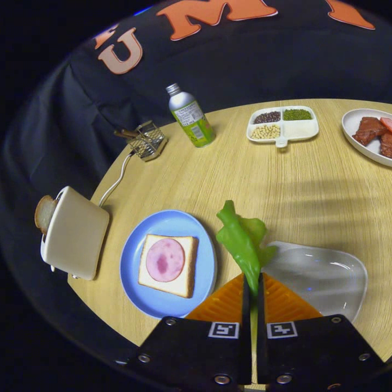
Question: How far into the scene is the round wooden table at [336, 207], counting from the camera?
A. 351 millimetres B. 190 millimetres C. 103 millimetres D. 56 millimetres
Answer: B

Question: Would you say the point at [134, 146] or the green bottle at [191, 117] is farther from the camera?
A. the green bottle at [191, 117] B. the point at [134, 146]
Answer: B

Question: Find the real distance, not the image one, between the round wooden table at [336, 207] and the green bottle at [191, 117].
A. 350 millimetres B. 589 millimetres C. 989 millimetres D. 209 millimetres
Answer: A

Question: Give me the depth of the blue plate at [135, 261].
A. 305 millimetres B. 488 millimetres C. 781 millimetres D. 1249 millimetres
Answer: A

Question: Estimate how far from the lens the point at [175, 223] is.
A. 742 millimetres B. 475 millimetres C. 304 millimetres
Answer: C

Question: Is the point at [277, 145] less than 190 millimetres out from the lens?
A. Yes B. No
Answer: B

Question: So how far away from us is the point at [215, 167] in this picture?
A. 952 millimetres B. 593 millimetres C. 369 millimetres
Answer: C

